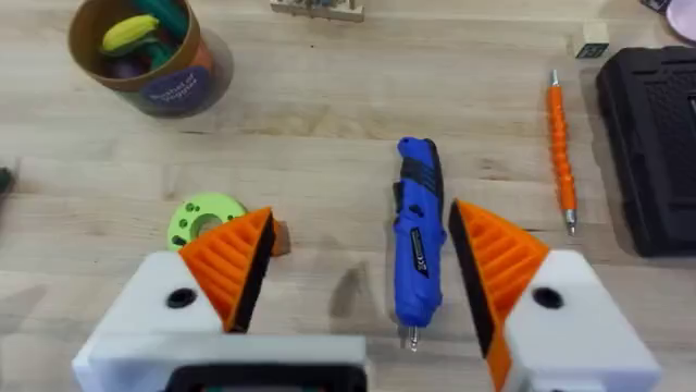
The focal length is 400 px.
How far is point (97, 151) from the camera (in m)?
0.495
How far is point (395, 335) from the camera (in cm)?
41.8
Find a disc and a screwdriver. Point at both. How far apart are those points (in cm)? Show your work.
Disc: at (201, 217), depth ≈ 44.8 cm
Screwdriver: at (417, 223), depth ≈ 41.2 cm
Offset across the image ≈ 23.6 cm
Depth offset = 44.8 − 41.2 = 3.6 cm
Straight-line distance = √(offset across the image² + depth offset²) = √(23.6² + 3.6²) = 23.9 cm
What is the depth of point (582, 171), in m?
0.467
